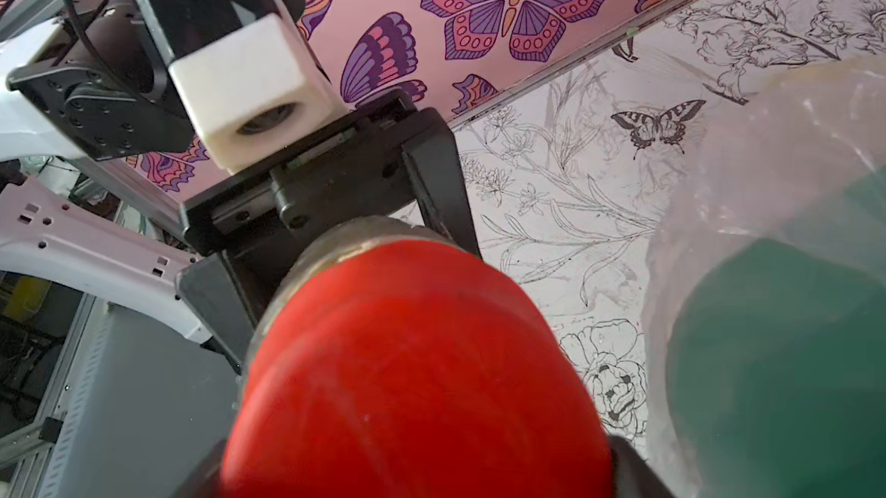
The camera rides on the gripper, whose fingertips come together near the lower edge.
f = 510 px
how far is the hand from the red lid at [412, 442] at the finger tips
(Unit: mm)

approximately 24 mm

